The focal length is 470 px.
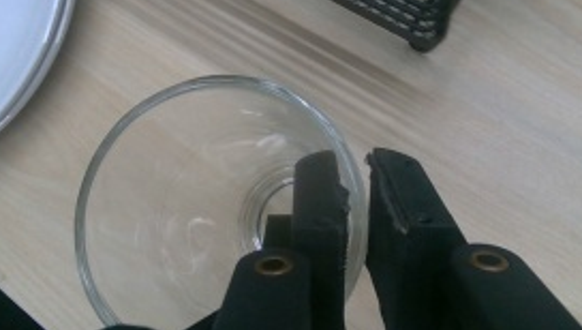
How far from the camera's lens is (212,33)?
225mm

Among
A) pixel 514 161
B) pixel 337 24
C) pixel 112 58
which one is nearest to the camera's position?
pixel 514 161

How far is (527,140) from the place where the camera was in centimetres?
18.8

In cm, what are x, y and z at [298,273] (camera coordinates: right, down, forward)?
(0.1, 1.6, 7.1)

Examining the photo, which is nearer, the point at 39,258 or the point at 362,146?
the point at 362,146

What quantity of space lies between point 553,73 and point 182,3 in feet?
0.571

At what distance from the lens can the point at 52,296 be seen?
0.223 meters

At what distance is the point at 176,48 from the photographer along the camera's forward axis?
228mm

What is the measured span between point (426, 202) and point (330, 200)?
0.017m

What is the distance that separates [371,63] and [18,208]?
0.607 ft

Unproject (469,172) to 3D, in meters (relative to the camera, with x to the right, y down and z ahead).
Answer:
(0.075, 0.003, 0.191)

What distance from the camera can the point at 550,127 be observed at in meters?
0.187

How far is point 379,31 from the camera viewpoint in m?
0.207

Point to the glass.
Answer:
(178, 208)

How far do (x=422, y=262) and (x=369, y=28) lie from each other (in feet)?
0.509

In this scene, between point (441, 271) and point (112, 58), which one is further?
point (112, 58)

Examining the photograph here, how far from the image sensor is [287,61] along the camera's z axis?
0.705 feet

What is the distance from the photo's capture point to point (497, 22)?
19.7 centimetres
